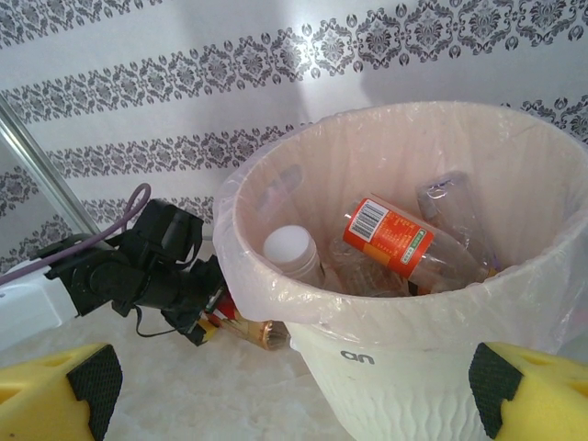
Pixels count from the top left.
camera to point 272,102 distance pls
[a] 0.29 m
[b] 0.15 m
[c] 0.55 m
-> [c]
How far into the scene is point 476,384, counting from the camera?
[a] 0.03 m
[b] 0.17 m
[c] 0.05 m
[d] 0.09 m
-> [d]
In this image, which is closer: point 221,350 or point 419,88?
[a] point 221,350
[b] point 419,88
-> [b]
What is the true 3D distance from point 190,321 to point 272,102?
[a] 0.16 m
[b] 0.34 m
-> [b]
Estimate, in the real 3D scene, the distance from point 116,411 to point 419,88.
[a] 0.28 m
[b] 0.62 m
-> [b]
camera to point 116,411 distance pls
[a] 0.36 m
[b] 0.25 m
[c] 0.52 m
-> [c]
